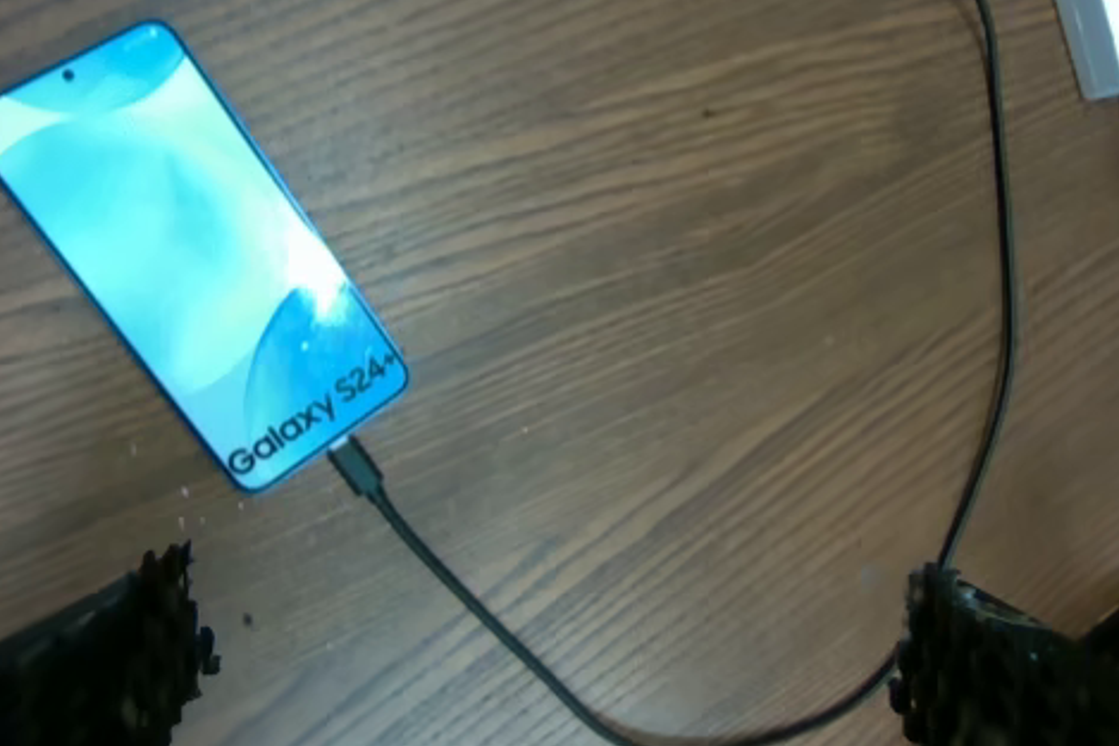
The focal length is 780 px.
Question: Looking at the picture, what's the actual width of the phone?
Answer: roughly 0.075 m

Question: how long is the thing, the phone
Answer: That's around 0.156 m.

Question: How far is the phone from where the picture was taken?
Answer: Somewhere near 0.261 m.

